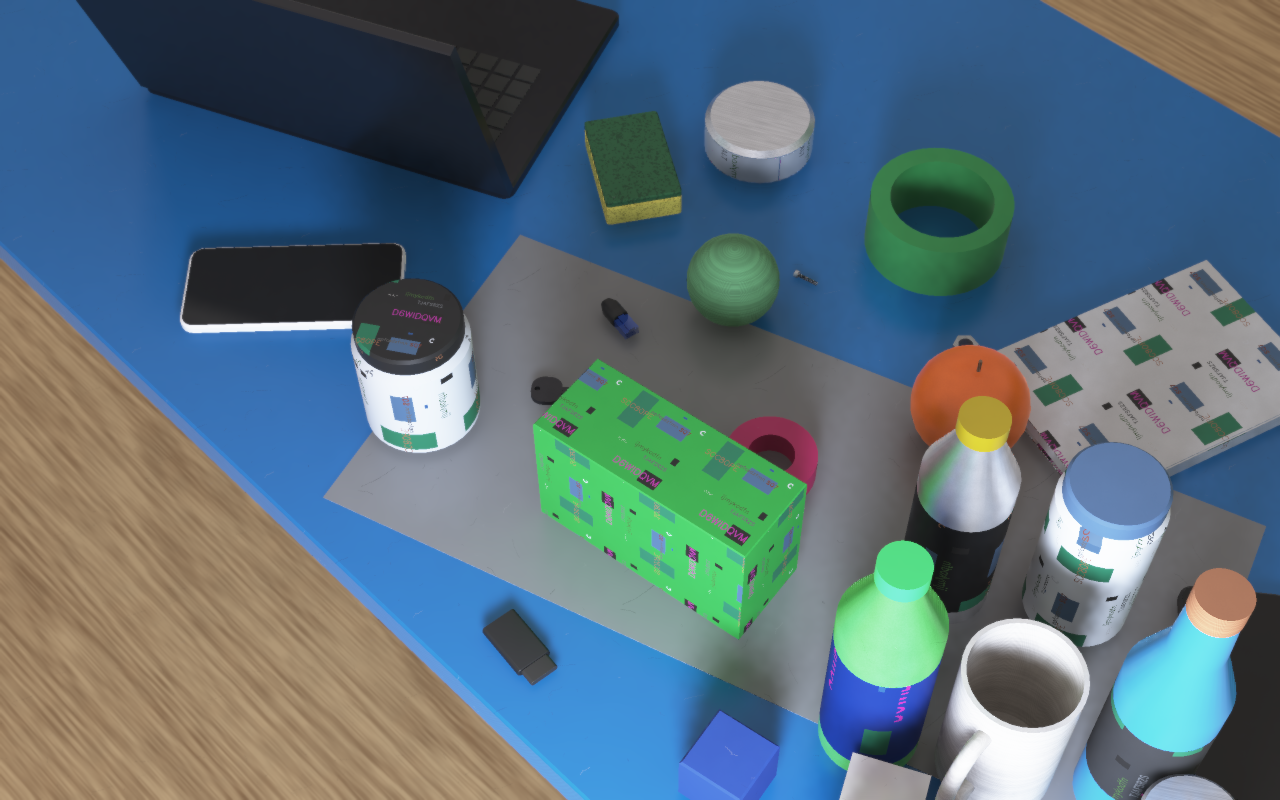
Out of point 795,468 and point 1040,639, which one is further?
point 795,468

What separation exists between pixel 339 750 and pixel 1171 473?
48.01 inches

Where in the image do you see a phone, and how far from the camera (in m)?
[284, 286], 1.262 m

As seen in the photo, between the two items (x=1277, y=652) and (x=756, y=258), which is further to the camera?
(x=756, y=258)

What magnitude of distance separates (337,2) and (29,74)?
0.26m

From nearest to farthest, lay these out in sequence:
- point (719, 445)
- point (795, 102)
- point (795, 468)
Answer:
point (719, 445) < point (795, 468) < point (795, 102)

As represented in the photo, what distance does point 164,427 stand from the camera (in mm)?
2359

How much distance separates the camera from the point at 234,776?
205.1 cm

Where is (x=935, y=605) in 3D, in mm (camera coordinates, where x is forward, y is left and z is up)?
(925, -159, -111)

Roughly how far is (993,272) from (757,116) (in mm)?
219

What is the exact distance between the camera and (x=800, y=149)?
1313 millimetres

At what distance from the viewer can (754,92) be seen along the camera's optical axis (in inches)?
52.80

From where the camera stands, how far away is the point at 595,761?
1044 mm

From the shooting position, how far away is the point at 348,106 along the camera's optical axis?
126.8 cm

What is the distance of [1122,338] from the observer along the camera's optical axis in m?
1.22

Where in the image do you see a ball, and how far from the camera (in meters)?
(733, 279), 1.195 meters

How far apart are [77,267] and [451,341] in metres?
0.35

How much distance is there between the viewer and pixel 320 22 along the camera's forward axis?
1.15m

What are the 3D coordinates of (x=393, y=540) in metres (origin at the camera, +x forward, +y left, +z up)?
(1.140, 0.164, -0.093)
